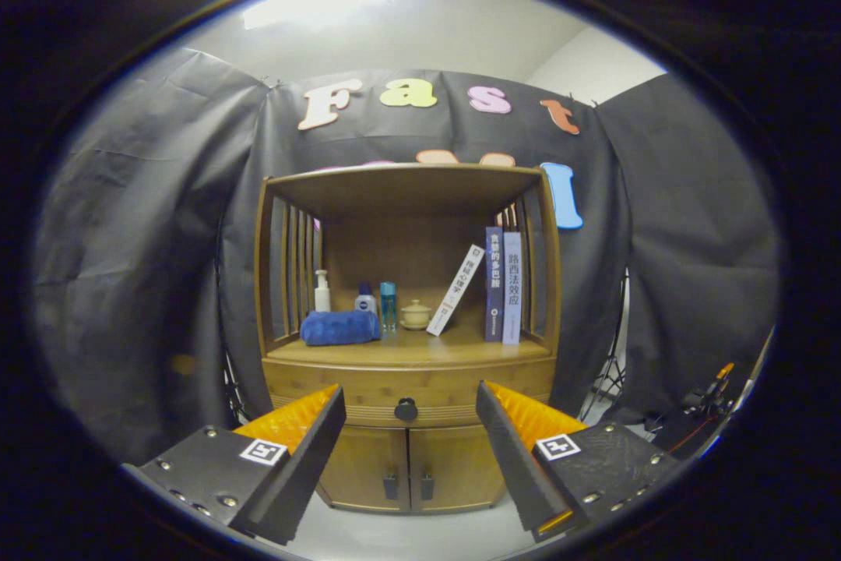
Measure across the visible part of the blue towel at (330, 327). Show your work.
Actual span ~ 16.9 cm
Edge pixels: (300, 328), (379, 327)
Span in the image = sqrt((379 - 300)**2 + (328 - 327)**2) = 79 px
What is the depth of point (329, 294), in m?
0.681
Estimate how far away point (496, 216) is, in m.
0.709
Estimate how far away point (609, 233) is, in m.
0.785
